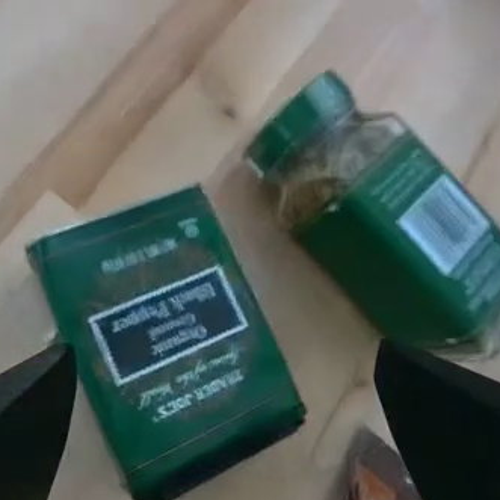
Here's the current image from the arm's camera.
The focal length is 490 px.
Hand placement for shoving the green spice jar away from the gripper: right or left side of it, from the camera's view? left
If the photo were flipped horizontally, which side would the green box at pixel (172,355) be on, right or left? right
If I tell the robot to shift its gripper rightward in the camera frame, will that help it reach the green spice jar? yes
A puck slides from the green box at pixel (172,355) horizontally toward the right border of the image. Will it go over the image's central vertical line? yes
